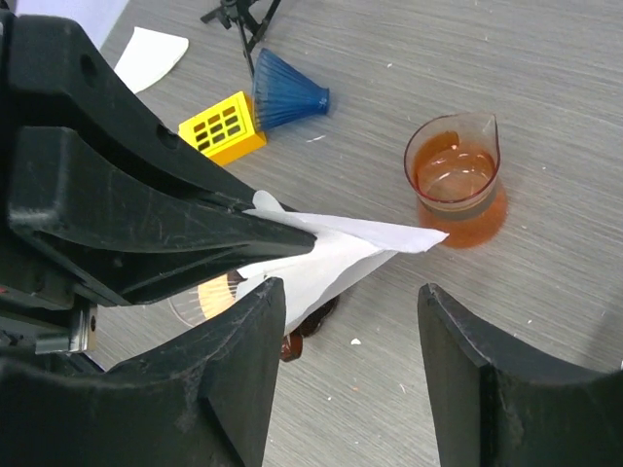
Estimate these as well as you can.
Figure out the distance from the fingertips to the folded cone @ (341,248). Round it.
approx. 4 centimetres
